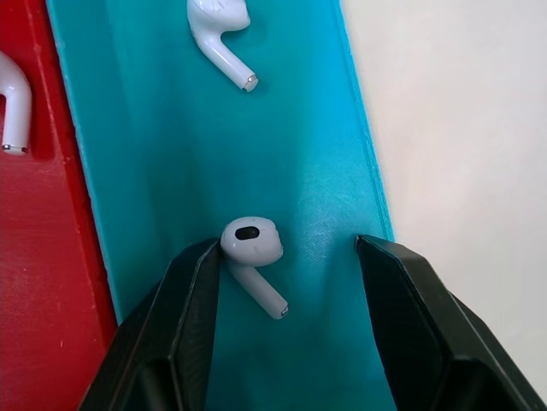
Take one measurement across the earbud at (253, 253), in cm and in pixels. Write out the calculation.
Actual size ≈ 3.1 cm
Edges: (243, 217), (272, 318)
Size in pixels = √((272 − 243)² + (318 − 217)²) = 105 px
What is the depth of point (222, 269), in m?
0.10
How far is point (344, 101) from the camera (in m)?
0.11
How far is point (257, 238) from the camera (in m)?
0.09
